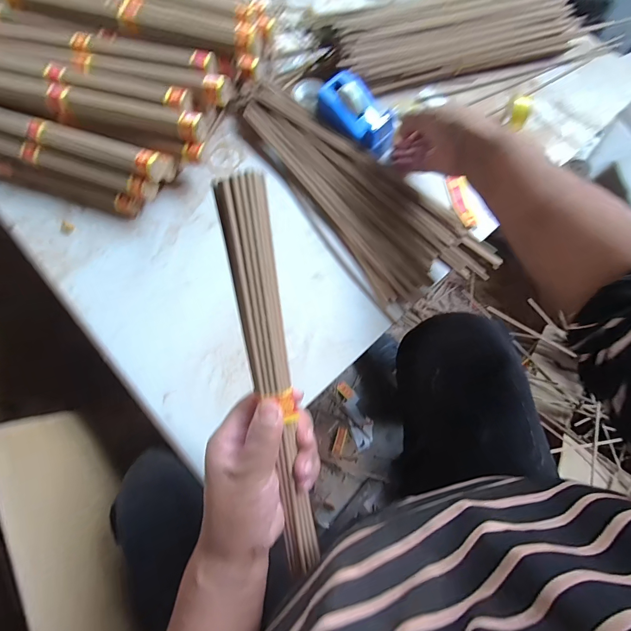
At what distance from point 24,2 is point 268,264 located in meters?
0.502

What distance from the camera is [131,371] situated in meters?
0.376

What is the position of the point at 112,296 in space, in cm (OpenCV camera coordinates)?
(-23.3, -2.2, 39.6)

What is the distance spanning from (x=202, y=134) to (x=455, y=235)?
1.039 feet

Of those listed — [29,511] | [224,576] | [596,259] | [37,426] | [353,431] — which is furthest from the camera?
[353,431]

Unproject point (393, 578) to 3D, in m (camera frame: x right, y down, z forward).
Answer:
(0.047, 0.160, 0.209)

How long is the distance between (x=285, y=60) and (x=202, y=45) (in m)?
0.148

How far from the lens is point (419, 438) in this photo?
1.357 feet

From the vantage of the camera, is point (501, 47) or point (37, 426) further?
point (501, 47)

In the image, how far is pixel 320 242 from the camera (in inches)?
16.53

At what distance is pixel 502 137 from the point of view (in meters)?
0.298

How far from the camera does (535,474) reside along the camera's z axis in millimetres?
343

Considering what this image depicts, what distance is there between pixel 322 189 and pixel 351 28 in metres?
0.202

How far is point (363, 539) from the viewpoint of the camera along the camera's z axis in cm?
23.2

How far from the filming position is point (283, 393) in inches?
9.22

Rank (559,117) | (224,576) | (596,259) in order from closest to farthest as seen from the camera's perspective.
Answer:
(224,576) → (596,259) → (559,117)

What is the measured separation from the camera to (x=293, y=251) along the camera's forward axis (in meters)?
0.419

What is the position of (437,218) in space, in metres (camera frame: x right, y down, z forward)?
(0.146, -0.116, 0.413)

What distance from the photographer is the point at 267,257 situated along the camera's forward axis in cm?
21.6

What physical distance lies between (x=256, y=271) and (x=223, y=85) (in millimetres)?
298

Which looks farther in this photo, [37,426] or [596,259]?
[37,426]

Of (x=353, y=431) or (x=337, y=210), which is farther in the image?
(x=353, y=431)

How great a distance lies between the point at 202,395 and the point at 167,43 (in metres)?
0.403
